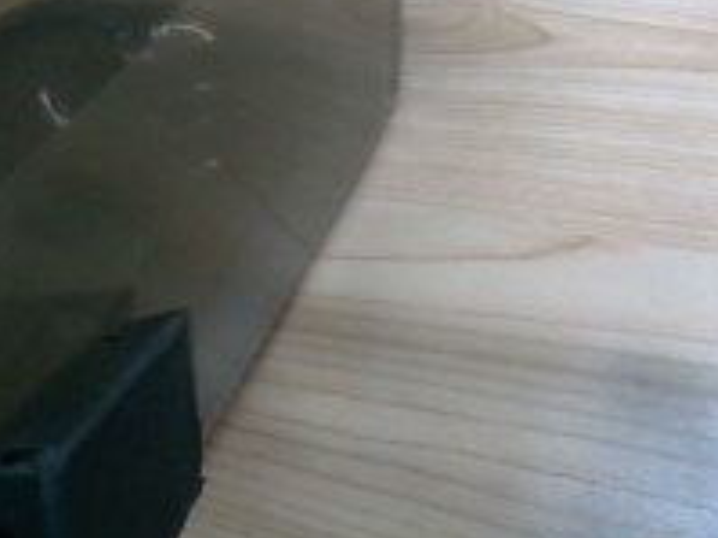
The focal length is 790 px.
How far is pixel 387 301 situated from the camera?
152mm

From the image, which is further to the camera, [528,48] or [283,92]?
[528,48]

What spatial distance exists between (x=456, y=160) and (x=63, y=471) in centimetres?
12.4

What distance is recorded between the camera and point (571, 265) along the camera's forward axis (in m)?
0.15

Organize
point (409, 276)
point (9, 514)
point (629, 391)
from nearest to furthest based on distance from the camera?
point (9, 514) → point (629, 391) → point (409, 276)

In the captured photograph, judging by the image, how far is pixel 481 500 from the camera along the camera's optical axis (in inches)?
4.92

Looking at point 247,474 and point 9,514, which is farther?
point 247,474

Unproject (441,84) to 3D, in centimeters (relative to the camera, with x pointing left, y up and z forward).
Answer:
(-2.0, 4.3, 18.8)

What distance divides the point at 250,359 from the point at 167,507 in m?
0.06

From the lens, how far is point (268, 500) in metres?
0.13

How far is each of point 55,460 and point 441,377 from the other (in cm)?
8.5

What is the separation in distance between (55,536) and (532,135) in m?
0.14

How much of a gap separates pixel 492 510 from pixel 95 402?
73 millimetres

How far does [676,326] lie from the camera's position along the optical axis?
0.14m

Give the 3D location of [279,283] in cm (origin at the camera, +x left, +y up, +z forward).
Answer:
(1.5, -0.3, 15.2)

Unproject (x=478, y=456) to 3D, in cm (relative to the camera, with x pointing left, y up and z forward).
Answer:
(-2.0, -3.2, 13.0)

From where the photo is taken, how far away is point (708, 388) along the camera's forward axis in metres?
0.13

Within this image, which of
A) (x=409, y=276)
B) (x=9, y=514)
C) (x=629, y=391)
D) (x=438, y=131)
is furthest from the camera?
(x=438, y=131)

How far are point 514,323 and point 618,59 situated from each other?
3.11 inches

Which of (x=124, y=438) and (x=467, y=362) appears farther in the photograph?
(x=467, y=362)

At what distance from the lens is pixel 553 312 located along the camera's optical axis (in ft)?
0.48

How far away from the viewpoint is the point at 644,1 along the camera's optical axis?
19.7 centimetres

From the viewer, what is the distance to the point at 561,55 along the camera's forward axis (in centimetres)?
18.9
